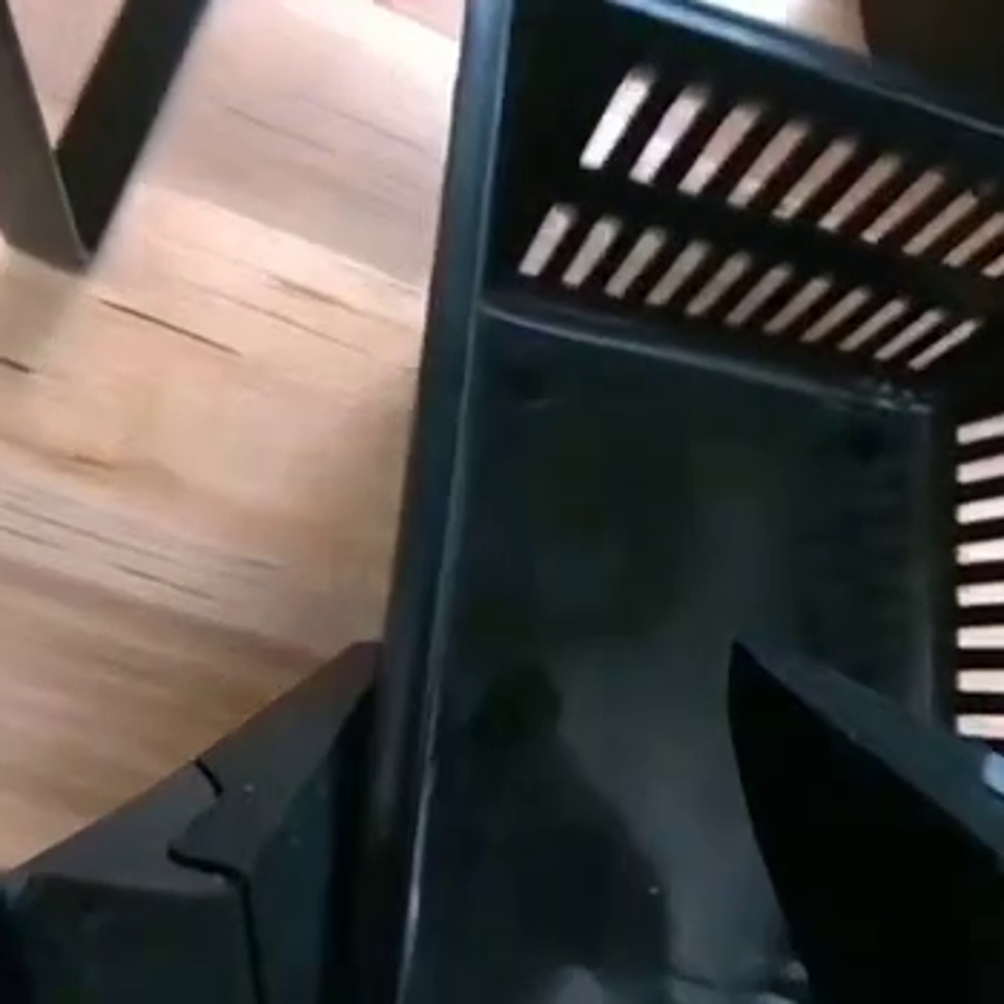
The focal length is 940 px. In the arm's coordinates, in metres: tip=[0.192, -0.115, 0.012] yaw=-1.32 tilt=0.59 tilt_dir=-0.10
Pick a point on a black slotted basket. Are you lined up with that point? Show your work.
Black slotted basket: at (698, 546)
Where the gripper would land: (529, 683)
Error right in the image ~ 0.026 m
Error up in the image ~ 0.021 m
Image right, in the arm's axes = (cos(yaw), sin(yaw)) = (cos(-1.32), sin(-1.32)) = (0.248, -0.969)
Image up, in the arm's axes = (-sin(yaw), cos(yaw)) = (0.969, 0.248)
Move = error right * image right + error up * image up = 0.026 * (0.248, -0.969) + 0.021 * (0.969, 0.248) = (0.027, -0.020) m
Goal = tip + move = (0.192, -0.115) + (0.027, -0.020) = (0.219, -0.135) m
Distance to move = sqrt(0.027**2 + (-0.020)**2) = 0.034 m
Lined up (within 0.02 m)? 0.034 >= 0.02, so no
